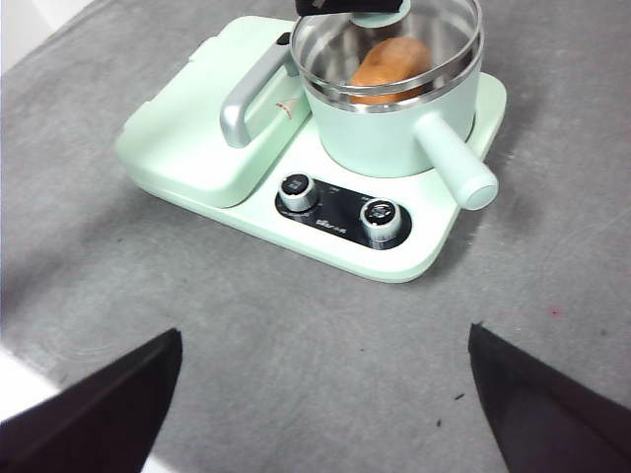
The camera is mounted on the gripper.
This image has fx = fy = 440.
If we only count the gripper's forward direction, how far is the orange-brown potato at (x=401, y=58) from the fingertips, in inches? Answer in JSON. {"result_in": 11.8}
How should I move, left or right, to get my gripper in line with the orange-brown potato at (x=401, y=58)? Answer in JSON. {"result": "right"}
